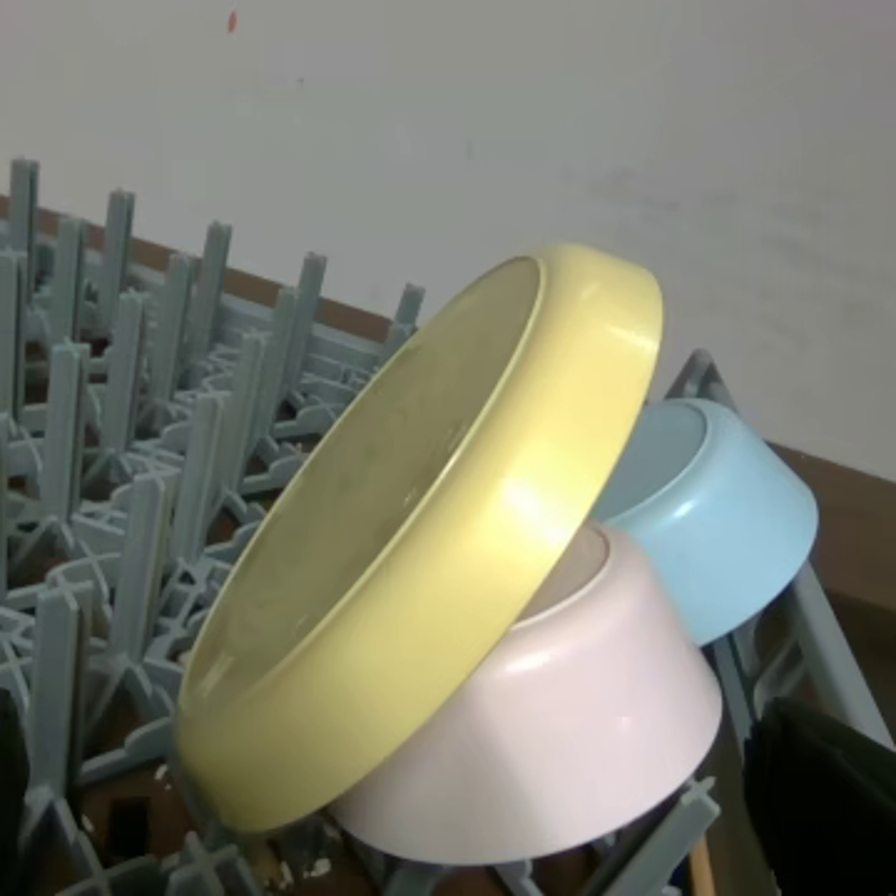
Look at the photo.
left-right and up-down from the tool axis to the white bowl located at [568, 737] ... 0.04m to the right; 0.07m down
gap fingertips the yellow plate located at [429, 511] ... 0.06m
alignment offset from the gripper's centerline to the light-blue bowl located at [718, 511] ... 0.11m to the right; 0.06m down
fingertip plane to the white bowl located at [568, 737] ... 0.07m
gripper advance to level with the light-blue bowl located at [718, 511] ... 0.16m
